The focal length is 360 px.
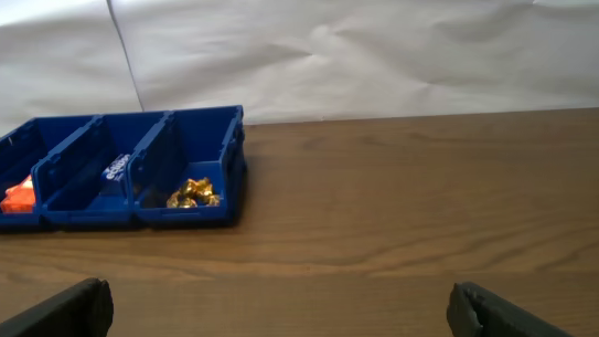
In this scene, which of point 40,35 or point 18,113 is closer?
point 40,35

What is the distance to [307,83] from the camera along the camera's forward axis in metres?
0.55

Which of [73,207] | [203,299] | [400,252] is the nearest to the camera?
[203,299]

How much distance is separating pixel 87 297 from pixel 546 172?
50.5 cm

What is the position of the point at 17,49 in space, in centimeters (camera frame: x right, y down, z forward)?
(-43.5, -18.4, 53.5)

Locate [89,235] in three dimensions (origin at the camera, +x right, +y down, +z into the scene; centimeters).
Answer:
(-23.1, 7.4, 38.6)

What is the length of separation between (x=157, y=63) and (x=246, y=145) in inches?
7.16

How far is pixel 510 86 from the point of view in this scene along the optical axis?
590 mm

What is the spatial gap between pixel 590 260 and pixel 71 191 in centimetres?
52.0

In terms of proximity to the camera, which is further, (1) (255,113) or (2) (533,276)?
(1) (255,113)

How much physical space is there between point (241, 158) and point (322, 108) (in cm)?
20.4

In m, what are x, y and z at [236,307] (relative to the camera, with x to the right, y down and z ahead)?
(-0.052, 0.115, 0.296)

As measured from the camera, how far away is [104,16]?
501 mm

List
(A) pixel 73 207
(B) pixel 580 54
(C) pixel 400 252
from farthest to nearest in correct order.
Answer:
(B) pixel 580 54, (A) pixel 73 207, (C) pixel 400 252

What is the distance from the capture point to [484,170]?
0.46 m

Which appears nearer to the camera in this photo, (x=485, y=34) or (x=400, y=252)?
(x=400, y=252)

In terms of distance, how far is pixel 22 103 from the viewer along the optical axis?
0.58 m

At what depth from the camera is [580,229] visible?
14.16 inches

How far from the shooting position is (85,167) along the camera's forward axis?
423mm

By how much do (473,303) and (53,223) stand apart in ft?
1.39

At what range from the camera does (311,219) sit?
15.45 inches

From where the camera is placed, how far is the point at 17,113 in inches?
23.26

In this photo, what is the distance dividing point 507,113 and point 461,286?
1.983ft
